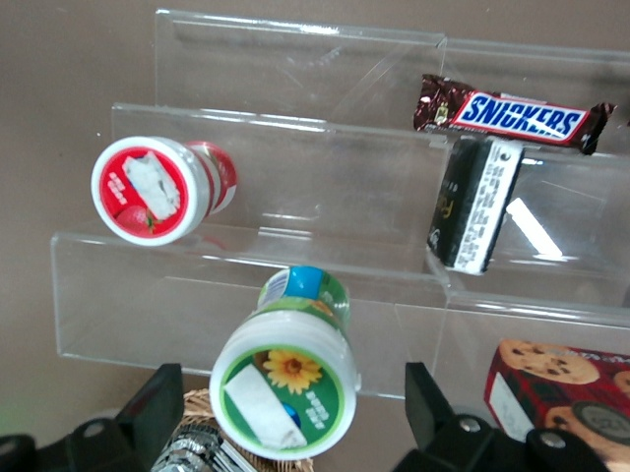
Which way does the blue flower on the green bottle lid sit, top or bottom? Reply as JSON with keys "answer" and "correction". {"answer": "top", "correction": "the flower is yellow-orange, not blue"}
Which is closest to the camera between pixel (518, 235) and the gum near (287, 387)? The gum near (287, 387).
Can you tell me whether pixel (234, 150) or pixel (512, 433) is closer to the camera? Pixel (512, 433).
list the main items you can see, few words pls Snickers bar, two round-lidded bottles, dark small pack, cookie box, clear shelves, black gripper fingers
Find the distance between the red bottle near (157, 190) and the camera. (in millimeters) Approximately 187 millimetres.
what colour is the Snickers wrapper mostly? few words dark brown
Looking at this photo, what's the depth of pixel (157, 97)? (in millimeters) Approximately 341 millimetres.
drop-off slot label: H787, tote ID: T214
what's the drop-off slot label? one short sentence The drop-off slot label is H787.
